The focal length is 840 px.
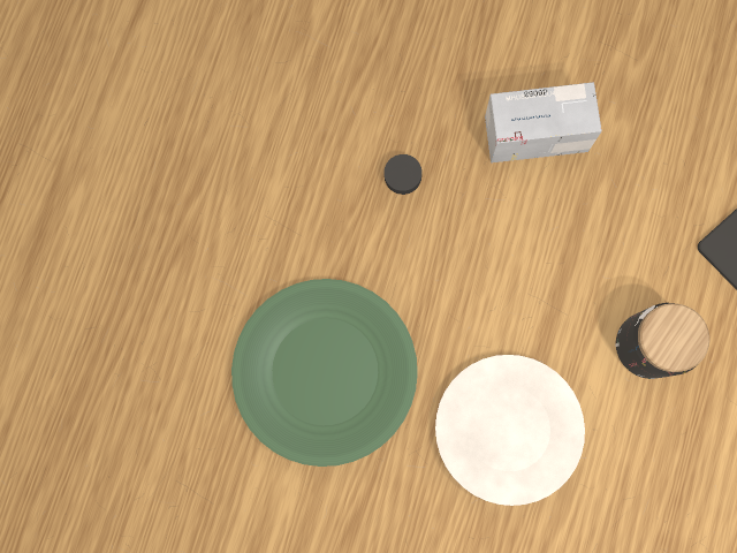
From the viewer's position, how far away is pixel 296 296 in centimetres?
109.8

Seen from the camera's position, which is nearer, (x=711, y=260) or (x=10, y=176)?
(x=711, y=260)

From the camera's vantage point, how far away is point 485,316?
109.4cm

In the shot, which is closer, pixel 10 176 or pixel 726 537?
pixel 726 537

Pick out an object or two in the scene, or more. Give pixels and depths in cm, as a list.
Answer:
- jar (662, 341): 96.7 cm
- cap (402, 174): 111.2 cm
- plate (324, 372): 108.8 cm

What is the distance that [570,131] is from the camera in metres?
1.044

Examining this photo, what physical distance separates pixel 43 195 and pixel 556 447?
2.517 feet

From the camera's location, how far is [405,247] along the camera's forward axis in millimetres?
1115

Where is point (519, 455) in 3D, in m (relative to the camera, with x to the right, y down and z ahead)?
(0.192, 0.227, 1.058)

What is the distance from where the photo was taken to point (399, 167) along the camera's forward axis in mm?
1114

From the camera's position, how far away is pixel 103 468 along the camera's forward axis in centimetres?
108.6

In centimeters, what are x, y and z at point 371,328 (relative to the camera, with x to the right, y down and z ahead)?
(0.4, 6.8, 109.1)

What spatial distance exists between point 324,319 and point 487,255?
233 mm

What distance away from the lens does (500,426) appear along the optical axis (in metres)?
1.066

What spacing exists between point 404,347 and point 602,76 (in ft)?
1.508

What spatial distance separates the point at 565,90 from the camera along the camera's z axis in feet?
3.456

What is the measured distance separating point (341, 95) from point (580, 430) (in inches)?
21.59
